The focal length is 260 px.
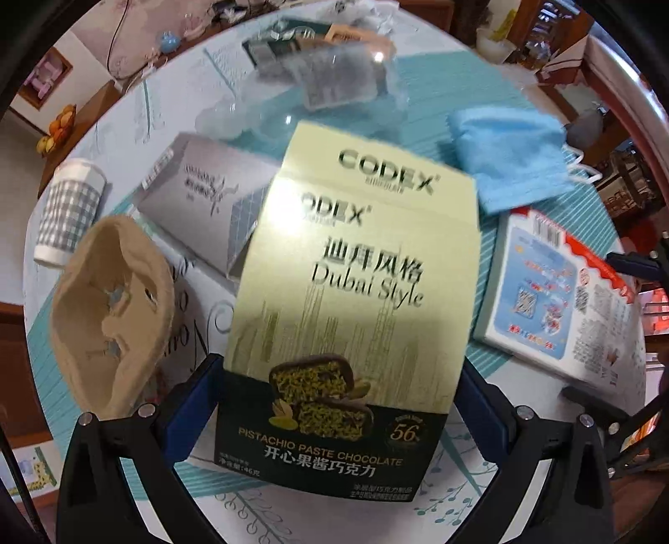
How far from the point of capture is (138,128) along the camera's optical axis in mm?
153

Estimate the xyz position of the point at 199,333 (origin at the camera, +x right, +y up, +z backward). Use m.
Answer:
(-0.070, -0.026, -0.119)

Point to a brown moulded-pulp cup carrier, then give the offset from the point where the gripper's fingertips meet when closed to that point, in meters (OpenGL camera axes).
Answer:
(113, 310), offset (-0.141, 0.018, 0.011)

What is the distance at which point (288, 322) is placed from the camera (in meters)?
0.079

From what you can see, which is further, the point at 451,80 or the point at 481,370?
the point at 451,80

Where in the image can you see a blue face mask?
(514, 159)

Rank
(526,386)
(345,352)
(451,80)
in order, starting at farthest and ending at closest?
(451,80) → (526,386) → (345,352)

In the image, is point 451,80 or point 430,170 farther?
point 451,80

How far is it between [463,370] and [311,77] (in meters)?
0.153

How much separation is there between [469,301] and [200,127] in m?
0.196

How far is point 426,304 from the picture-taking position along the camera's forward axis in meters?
0.083

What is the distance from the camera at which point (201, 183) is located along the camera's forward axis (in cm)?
11.3

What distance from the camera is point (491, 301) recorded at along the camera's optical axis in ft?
0.339

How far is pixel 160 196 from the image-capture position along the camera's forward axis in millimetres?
115

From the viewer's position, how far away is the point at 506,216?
0.106 metres

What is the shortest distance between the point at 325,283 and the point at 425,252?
3.6 centimetres

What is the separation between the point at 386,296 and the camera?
0.082m

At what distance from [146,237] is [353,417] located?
0.124 metres

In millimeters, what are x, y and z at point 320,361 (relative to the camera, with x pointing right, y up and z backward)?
(-4, -25, -79)
